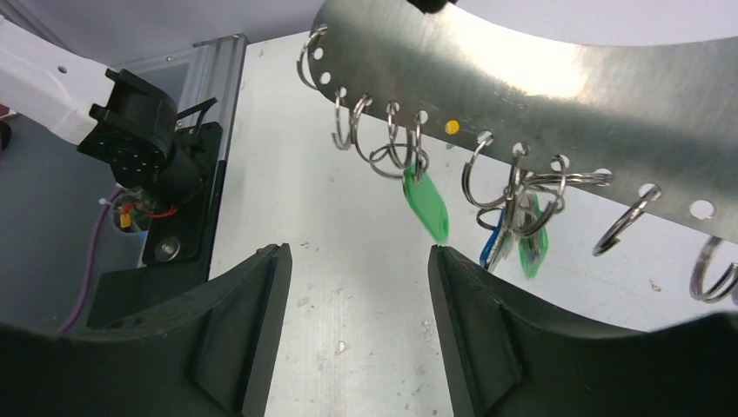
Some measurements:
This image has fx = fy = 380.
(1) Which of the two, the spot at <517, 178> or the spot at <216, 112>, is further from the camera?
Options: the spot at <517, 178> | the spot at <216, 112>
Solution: the spot at <216, 112>
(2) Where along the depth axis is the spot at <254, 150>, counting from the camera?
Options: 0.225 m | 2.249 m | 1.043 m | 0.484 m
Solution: 0.484 m
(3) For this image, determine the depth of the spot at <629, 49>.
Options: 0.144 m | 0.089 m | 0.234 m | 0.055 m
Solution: 0.089 m
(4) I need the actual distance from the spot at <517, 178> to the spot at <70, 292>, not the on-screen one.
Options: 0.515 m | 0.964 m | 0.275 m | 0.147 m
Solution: 0.515 m
